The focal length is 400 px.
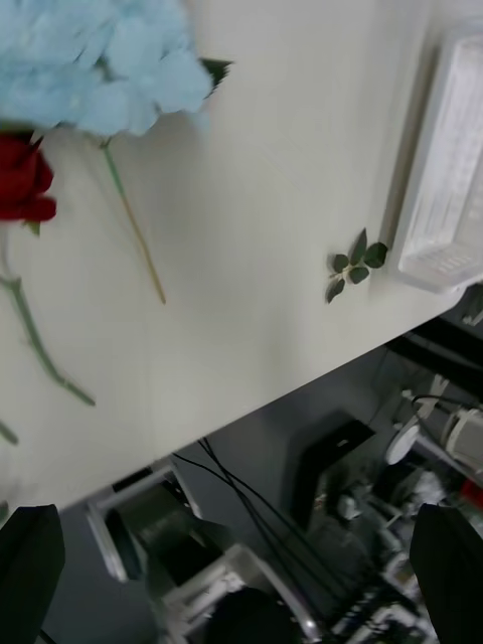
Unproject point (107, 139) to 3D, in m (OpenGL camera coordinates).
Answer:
(-0.110, 0.152, -0.326)

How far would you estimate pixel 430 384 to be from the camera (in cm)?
345.8

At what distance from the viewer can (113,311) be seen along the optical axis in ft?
1.326

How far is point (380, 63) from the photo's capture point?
1.596ft

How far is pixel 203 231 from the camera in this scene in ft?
1.414

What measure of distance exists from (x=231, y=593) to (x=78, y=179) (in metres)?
0.592

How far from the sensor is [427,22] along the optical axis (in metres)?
0.507

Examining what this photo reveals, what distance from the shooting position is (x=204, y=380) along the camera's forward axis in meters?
0.538

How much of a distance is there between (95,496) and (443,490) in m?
4.869

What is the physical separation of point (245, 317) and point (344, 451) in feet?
7.652

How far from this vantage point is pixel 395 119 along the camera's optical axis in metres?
0.550

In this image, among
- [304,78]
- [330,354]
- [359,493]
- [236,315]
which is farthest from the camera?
[359,493]

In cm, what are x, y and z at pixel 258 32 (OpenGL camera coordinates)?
(1.8, 27.6, -37.1)

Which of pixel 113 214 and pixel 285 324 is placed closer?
pixel 113 214

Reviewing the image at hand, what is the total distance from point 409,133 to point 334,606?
503.8 centimetres

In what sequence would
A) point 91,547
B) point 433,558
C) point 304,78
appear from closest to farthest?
point 433,558 → point 304,78 → point 91,547

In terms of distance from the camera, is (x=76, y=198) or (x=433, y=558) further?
(x=76, y=198)

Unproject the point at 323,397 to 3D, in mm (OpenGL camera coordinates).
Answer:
(514, -464, -2414)

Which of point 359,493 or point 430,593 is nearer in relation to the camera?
point 430,593

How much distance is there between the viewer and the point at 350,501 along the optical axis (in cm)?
267.1

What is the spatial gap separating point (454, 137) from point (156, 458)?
69.9cm

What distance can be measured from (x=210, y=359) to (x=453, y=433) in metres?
3.130

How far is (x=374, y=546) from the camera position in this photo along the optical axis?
412.7 cm
